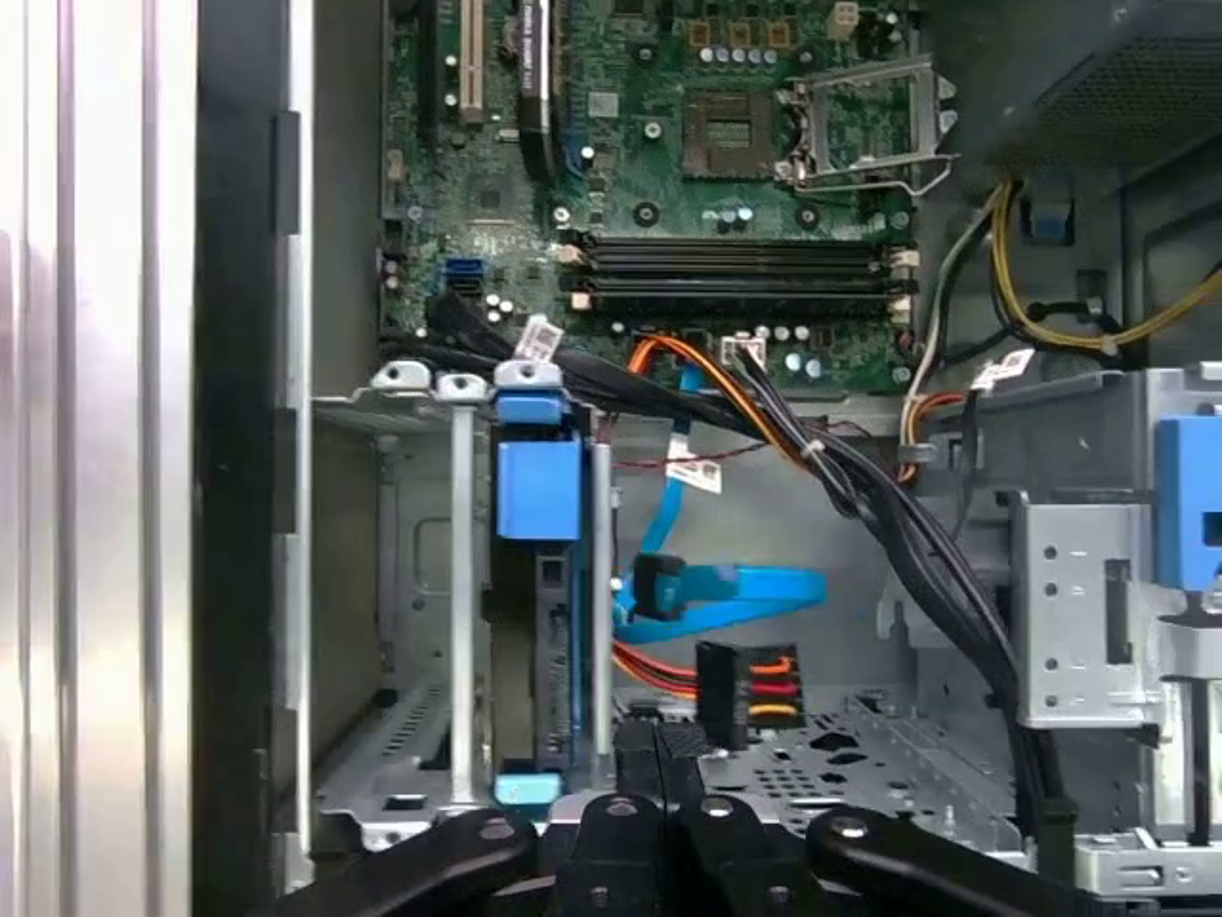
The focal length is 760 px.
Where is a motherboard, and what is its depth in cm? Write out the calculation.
Position in the image: (701, 170)
Endpoints: (384, 198), (917, 198)
Size in the image = 917 - 384 = 533 px
Real size ≈ 24.5 cm
Distance from the camera = focal length × real size / size in the image = 760 × 24.5 / 533 = 34.9 cm
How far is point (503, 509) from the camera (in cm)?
20.2
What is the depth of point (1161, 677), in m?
0.204
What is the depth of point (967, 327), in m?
0.360
